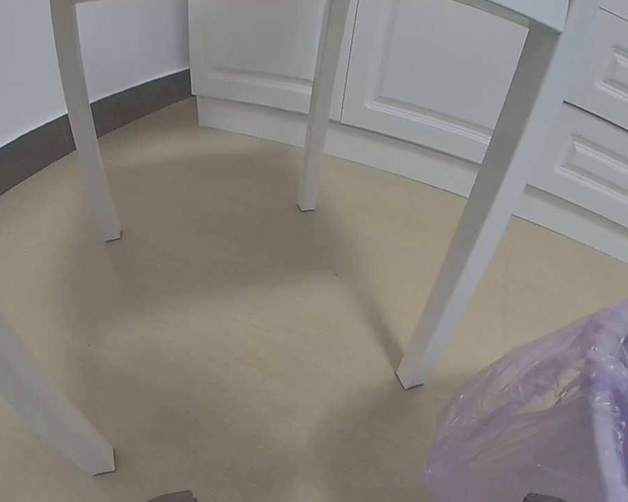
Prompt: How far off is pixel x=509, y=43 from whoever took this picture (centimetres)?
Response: roughly 55.0 cm

